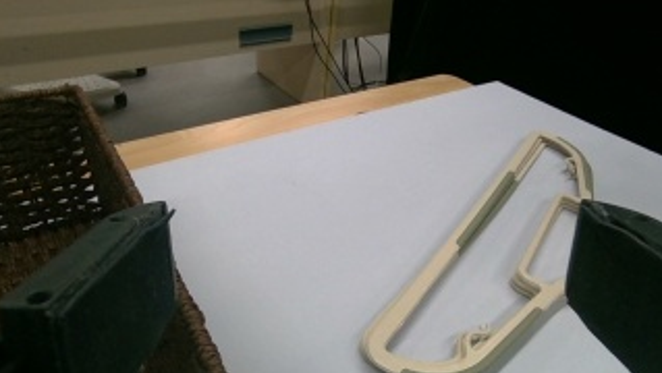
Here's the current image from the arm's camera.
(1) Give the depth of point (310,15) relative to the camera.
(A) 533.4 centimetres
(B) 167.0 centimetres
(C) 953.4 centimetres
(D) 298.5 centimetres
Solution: (B)
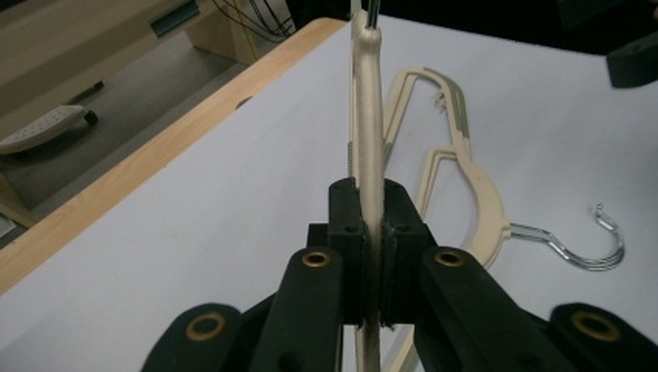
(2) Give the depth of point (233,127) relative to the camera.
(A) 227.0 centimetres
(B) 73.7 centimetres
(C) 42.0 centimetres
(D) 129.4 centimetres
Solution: (C)
